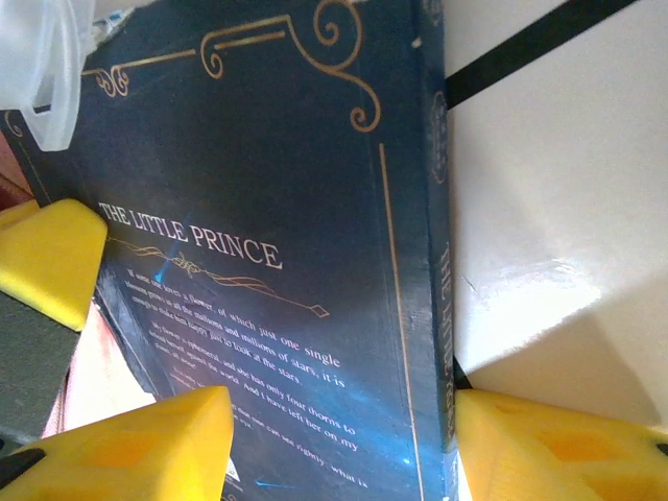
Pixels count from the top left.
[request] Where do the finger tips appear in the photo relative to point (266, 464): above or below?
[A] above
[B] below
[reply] A
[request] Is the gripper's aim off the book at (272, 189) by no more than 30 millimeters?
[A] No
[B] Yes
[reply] A
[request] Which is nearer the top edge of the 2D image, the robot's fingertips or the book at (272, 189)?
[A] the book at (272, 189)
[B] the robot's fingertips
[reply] A
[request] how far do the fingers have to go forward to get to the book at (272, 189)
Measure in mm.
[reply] 8 millimeters
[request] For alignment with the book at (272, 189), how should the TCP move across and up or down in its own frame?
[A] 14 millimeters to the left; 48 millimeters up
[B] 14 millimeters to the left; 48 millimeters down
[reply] A
